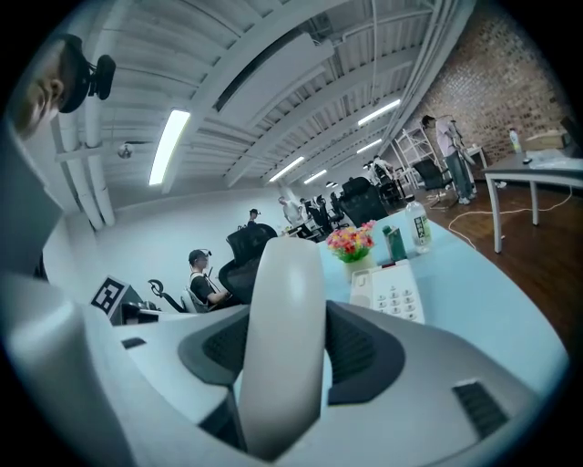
Q: Which of the spot located at x=287, y=292 and the point at x=326, y=222 is at the greater distance from the camera?
A: The point at x=326, y=222.
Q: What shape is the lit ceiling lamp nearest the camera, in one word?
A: Rectangular
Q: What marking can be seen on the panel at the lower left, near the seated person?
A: It has a black-and-white square marker pattern.
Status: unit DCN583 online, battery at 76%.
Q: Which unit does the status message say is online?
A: DCN583
Q: How far off is the point at x=206, y=234 from the point at x=338, y=128?
A: 4.29 m.
Q: camera to the point at x=338, y=128 distance pls
A: 3.16 m.
Q: Taking depth into account, what's the distance between the point at x=380, y=285 and the spot located at x=287, y=292?
A: 0.31 m.
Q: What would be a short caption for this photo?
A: Fisheye view of a busy open workspace
